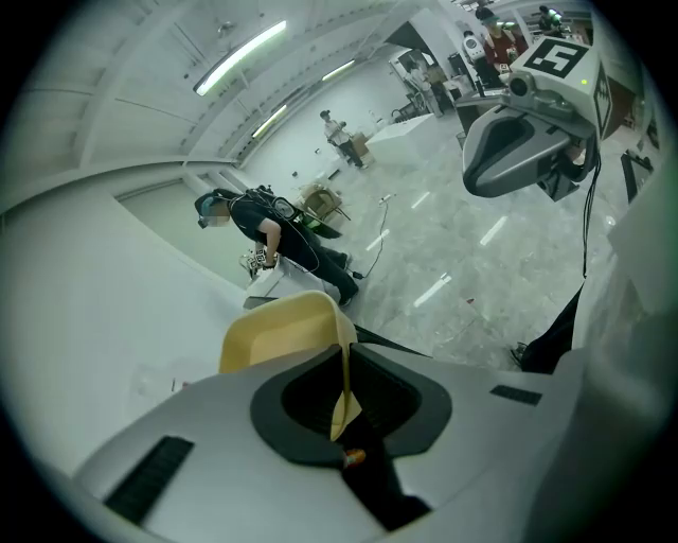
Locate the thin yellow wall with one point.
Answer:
(284, 330)

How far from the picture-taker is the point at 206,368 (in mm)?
674

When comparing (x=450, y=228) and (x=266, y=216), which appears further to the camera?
(x=450, y=228)

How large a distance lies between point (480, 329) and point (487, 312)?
0.394 ft

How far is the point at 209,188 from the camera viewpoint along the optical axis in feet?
6.353

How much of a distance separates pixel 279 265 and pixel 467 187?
1.297 m

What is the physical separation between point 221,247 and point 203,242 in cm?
22.8

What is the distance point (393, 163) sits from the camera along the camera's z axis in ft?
8.800

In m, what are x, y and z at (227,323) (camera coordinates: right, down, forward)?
(-0.841, 0.404, 1.006)

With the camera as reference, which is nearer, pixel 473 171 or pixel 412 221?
pixel 473 171

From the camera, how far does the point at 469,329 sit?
0.815 meters

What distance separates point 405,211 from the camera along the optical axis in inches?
71.03

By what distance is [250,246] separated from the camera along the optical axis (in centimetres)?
219.9

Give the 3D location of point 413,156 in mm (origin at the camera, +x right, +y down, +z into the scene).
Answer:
(1122, -1759, 2081)

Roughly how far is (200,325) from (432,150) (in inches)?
137.29

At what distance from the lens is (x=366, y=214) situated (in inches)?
91.80

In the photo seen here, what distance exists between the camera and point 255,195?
0.967 meters

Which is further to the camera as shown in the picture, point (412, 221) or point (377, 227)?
point (377, 227)
